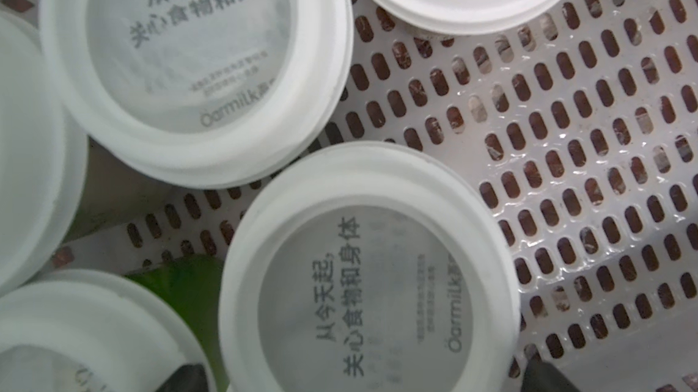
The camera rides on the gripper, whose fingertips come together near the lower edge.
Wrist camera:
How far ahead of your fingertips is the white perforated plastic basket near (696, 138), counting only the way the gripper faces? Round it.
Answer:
8 cm
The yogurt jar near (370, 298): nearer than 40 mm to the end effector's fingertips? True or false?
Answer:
True
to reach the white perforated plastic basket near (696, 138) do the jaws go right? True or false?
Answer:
True
